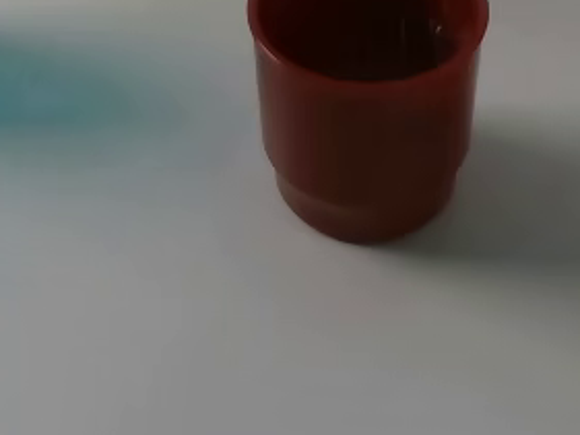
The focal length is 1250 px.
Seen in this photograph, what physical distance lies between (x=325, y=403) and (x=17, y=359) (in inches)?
4.15

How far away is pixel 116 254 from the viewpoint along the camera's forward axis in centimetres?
46.1

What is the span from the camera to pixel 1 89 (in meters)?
0.512

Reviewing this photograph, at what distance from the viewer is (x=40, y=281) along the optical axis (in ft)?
1.494

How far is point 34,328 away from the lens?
1.456 ft

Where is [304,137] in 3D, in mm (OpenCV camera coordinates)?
(5, -27, 418)

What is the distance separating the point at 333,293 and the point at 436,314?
1.47 inches

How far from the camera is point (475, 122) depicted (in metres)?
0.499

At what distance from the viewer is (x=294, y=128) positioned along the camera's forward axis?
41.7 cm

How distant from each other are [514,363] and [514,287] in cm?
3.1

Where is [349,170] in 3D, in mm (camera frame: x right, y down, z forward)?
(20, -16, 423)

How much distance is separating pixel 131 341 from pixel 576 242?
6.51 inches

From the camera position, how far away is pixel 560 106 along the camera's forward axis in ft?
1.651

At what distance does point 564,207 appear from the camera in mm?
472

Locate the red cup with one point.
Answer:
(368, 83)
